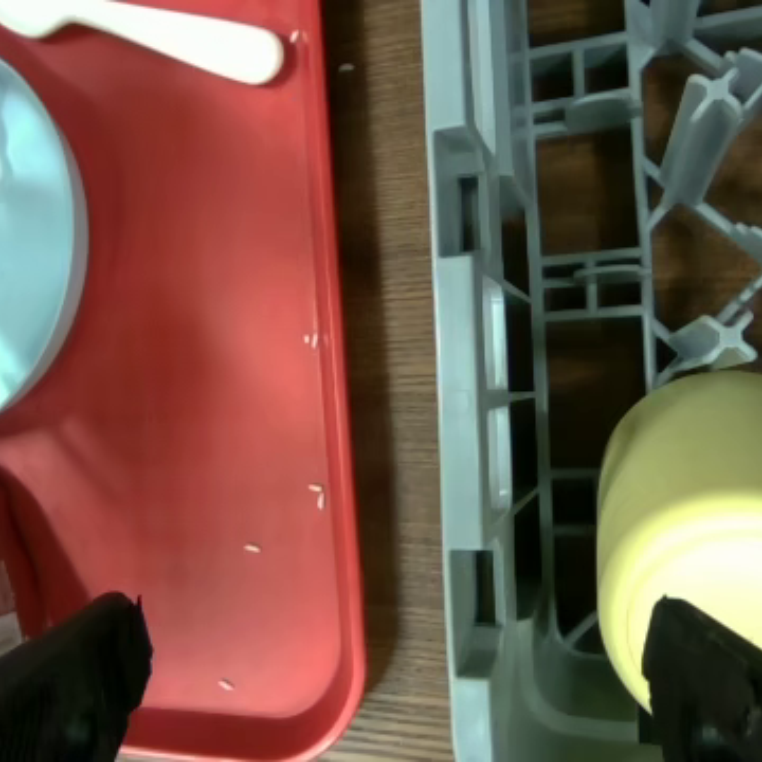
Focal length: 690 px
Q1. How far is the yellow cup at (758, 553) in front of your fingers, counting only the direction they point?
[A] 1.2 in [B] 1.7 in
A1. [A]

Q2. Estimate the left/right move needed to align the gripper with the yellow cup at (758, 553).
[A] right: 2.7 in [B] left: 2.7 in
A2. [A]

